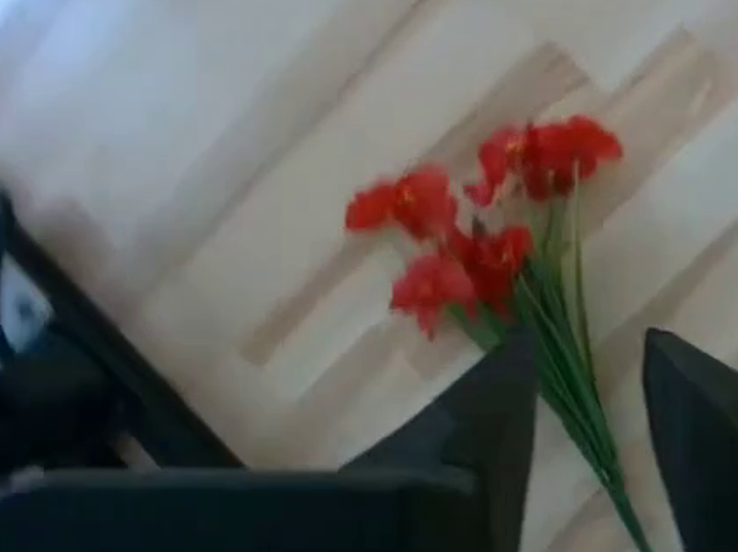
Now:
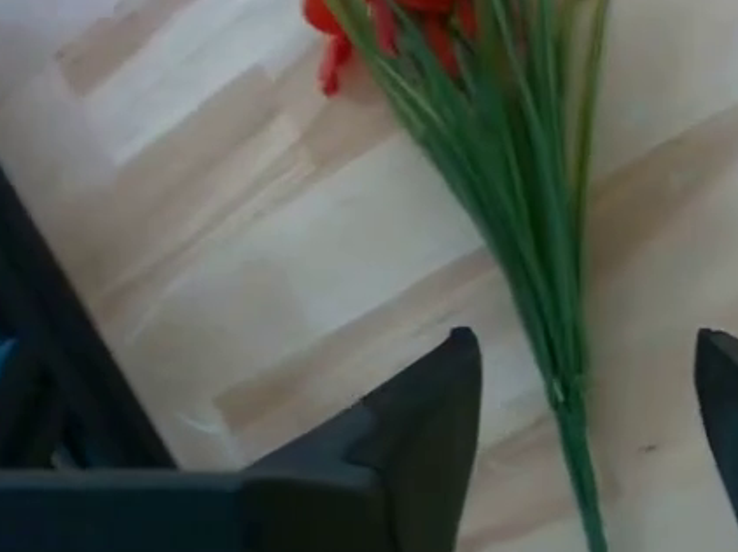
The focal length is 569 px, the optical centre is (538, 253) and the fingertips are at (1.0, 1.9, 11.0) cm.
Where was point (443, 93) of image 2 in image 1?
[502, 329]
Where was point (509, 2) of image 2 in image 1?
[530, 283]
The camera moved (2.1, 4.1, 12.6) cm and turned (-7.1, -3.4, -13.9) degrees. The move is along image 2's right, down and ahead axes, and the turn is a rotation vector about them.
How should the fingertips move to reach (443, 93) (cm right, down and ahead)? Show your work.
In image 1: (502, 329)
Lens distortion: small
Without the rotation = (502, 329) rotated by (7.1, 3.4, 13.9) degrees = (527, 252)
Disparity in y = 252 - 93 = 159 px
Pixels from centre = 252 - 253 = -1 px
Depth = (focal length × move down - pixels from centre × move ahead) / disparity = (569 × 4.1 - (-1) × 12.6) / 159 = (2332.9 - (-12.6)) / 159 = 2345.5 / 159 = 14.8 cm
Right of the camera = (x - centre x) × depth / focal length = (443 - 538) × 14.8 / 569 = -2.5 cm
Down from the camera = (y - centre y) × depth / focal length = (93 - 253) × 14.8 / 569 = -4.2 cm
Offset = (right, down, depth) - fingertips = (-2.5, -4.2, 14.8) - (1.0, 1.9, 11.0) = (-3.5, -6.1, 3.8) cm
Between the fingers? no
